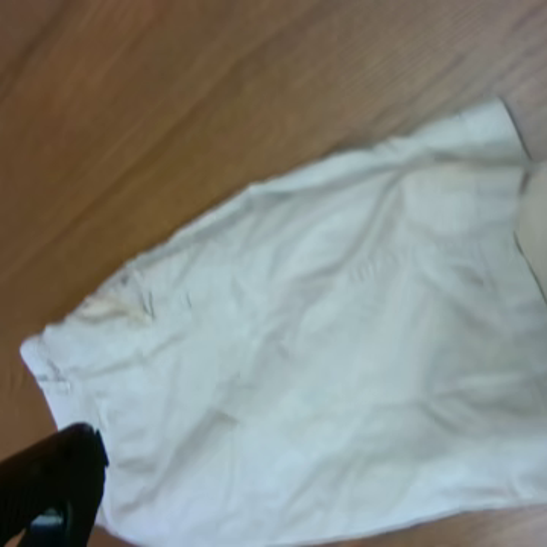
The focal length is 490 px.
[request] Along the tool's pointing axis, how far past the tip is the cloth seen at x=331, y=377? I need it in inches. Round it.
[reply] ~10 in
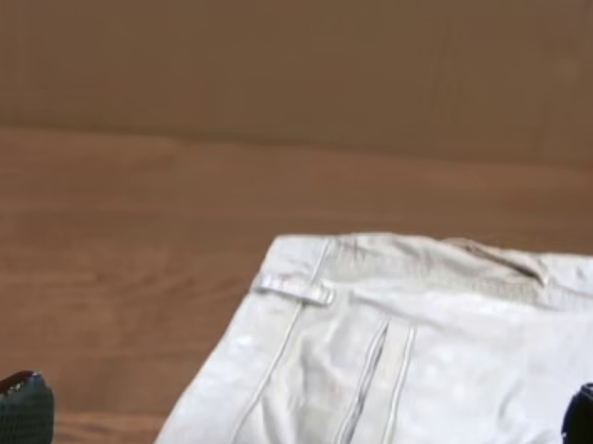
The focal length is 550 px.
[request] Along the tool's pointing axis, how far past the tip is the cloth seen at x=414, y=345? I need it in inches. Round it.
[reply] ~7 in
